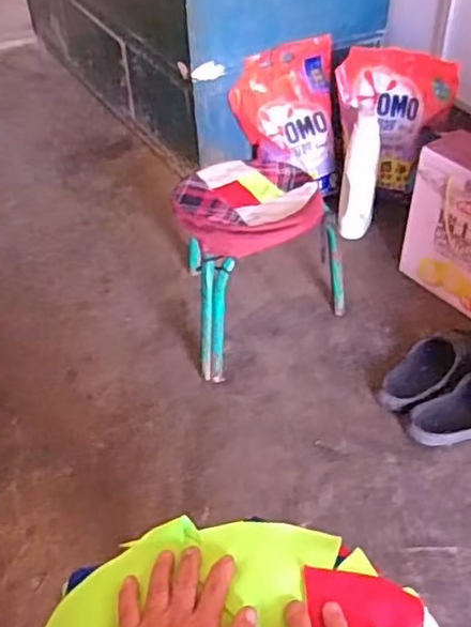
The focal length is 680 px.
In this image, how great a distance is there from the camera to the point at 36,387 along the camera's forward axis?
129.0cm

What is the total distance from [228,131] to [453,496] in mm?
990

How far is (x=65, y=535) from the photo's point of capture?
107.9 centimetres

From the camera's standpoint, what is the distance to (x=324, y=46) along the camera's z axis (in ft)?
5.406

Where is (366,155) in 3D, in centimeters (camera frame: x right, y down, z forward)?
(29.9, -35.3, 155.1)

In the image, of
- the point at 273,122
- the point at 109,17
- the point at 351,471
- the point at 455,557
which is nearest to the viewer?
the point at 455,557

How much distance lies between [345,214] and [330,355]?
0.388 metres

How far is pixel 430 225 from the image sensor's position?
55.54 inches

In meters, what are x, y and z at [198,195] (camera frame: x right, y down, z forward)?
(-0.064, -0.211, 1.259)

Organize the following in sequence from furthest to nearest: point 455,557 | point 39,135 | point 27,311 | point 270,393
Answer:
1. point 39,135
2. point 27,311
3. point 270,393
4. point 455,557

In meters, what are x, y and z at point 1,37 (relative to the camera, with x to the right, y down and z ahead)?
(-0.795, -0.939, 2.484)

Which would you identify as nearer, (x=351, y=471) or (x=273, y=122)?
(x=351, y=471)

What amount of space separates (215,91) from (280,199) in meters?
0.490

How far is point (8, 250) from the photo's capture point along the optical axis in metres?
1.639

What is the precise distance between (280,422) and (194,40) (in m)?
0.851

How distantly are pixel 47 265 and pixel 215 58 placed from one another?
23.61 inches

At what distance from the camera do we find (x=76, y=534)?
3.536 ft

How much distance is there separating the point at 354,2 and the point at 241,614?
1.536 metres

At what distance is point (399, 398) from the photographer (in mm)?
1240

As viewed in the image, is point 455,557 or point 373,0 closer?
point 455,557

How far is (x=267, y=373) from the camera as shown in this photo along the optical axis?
1.345 meters

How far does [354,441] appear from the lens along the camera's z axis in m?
1.191

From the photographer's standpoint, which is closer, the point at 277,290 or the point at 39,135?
the point at 277,290
